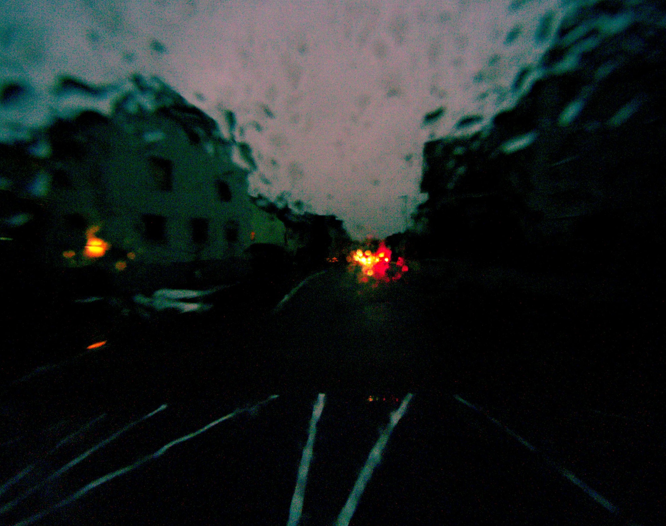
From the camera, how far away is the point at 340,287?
1341 centimetres

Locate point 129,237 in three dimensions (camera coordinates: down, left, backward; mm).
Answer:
(-1004, 8119, -10144)

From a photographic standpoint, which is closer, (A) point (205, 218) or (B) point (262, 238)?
(A) point (205, 218)

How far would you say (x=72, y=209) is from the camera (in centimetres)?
1003

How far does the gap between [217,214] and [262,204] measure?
2016cm

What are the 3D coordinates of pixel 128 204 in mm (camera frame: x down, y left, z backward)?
(-2338, 8135, -10116)

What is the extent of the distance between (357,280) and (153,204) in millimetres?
11789

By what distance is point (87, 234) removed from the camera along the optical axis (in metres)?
9.78

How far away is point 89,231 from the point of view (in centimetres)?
974

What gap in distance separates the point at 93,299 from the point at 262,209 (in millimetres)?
24649

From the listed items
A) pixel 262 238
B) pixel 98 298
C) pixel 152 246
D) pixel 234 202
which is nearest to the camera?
pixel 98 298

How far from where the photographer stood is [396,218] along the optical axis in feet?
99.4

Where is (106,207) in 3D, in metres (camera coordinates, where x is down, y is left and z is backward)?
(-2.05, 8.40, -9.38)

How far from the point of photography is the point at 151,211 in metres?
11.0

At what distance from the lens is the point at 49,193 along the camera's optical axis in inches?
414

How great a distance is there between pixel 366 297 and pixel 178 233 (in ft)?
30.4

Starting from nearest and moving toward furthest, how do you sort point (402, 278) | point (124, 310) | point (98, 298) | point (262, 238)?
point (124, 310) < point (98, 298) < point (402, 278) < point (262, 238)

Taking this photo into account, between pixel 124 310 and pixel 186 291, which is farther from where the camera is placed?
pixel 186 291

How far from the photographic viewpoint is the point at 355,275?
2122 cm

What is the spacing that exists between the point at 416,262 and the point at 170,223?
1633 centimetres

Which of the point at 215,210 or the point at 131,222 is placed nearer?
the point at 131,222

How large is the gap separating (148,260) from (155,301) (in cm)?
305

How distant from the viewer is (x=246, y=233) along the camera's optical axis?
55.0 feet
